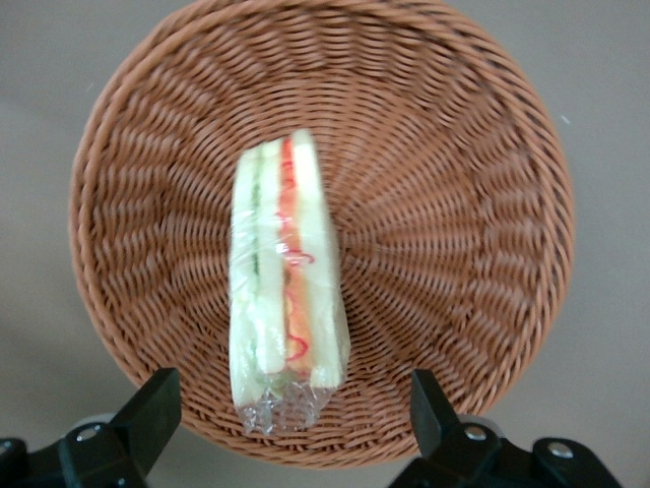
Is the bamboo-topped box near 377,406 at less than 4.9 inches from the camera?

I'd need a view that shows the bamboo-topped box, and this one doesn't.

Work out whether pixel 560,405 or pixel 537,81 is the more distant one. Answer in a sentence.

Between pixel 560,405 and pixel 537,81, the greater distance from the camera belongs to pixel 560,405.

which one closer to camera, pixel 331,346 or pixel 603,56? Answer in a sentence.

Weighing pixel 331,346 against pixel 603,56 for camera distance, the nearer is pixel 331,346.

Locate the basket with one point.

477,214

